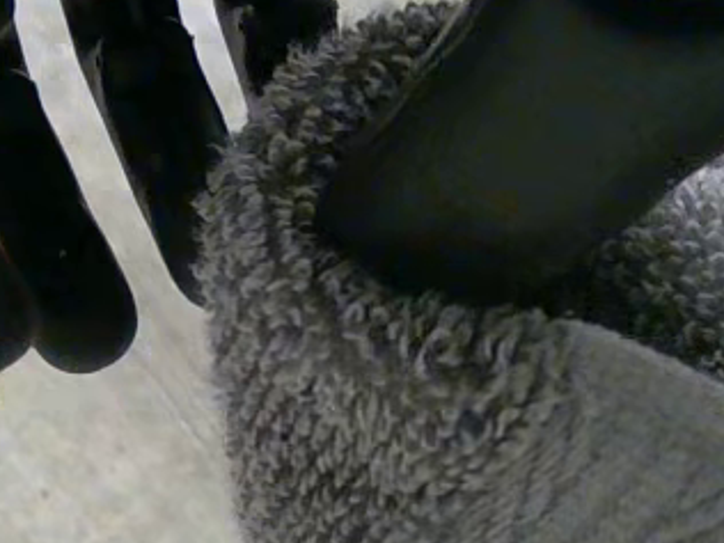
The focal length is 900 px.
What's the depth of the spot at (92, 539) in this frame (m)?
Depth: 0.669 meters.

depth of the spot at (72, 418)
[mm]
The depth is 689 millimeters.

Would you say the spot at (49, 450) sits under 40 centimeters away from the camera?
no

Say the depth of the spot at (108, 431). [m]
0.697 meters or so.

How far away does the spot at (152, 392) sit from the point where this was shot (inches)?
Looks like 28.3 inches.

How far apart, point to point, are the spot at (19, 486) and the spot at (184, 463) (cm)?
I'd say 13.3 centimeters.

